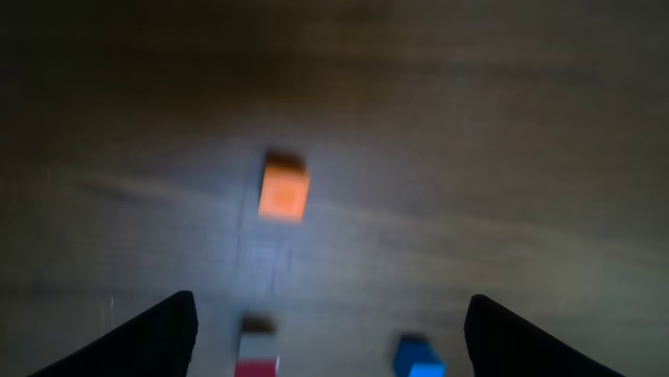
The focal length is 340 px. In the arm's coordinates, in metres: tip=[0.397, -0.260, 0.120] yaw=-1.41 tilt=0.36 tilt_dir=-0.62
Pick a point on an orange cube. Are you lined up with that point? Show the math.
Orange cube: at (283, 191)
Where the gripper would land: (293, 213)
Offset right in the image ≈ -0.006 m
Offset up in the image ≈ 0.014 m
Image right, in the arm's axes = (cos(yaw), sin(yaw)) = (cos(-1.41), sin(-1.41)) = (0.160, -0.987)
Image up, in the arm's axes = (-sin(yaw), cos(yaw)) = (0.987, 0.160)
Move = offset right · image right + offset up · image up = -0.006 · (0.160, -0.987) + 0.014 · (0.987, 0.160) = (0.013, 0.008) m
New position = tip + move = (0.397, -0.260) + (0.013, 0.008) = (0.410, -0.252) m
Length of the move = √(0.013² + 0.008²) = 0.015 m
Lined up (within 0.02 m)? 0.015 < 0.02, so yes
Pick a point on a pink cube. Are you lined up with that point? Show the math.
Pink cube: at (257, 354)
Where the gripper would land: (293, 213)
Offset right in the image ≈ -0.025 m
Offset up in the image ≈ -0.094 m
Image right, in the arm's axes = (cos(yaw), sin(yaw)) = (cos(-1.41), sin(-1.41)) = (0.160, -0.987)
Image up, in the arm's axes = (-sin(yaw), cos(yaw)) = (0.987, 0.160)
Move = offset right · image right + offset up · image up = -0.025 · (0.160, -0.987) + (-0.094) · (0.987, 0.160) = (-0.097, 0.010) m
New position = tip + move = (0.397, -0.260) + (-0.097, 0.010) = (0.300, -0.250) m
Length of the move = √((-0.097)² + 0.010²) = 0.098 m
Lined up (within 0.02 m)? 0.098 ≥ 0.02, so no
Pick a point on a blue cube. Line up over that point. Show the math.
Blue cube: at (420, 358)
Where the gripper would land: (293, 213)
Offset right in the image ≈ 0.090 m
Offset up in the image ≈ -0.115 m
Image right, in the arm's axes = (cos(yaw), sin(yaw)) = (cos(-1.41), sin(-1.41)) = (0.160, -0.987)
Image up, in the arm's axes = (-sin(yaw), cos(yaw)) = (0.987, 0.160)
Move = offset right · image right + offset up · image up = 0.090 · (0.160, -0.987) + (-0.115) · (0.987, 0.160) = (-0.099, -0.107) m
New position = tip + move = (0.397, -0.260) + (-0.099, -0.107) = (0.298, -0.367) m
Length of the move = √((-0.099)² + (-0.107)²) = 0.146 m
Lined up already (within 0.02 m)? 0.146 ≥ 0.02, so no
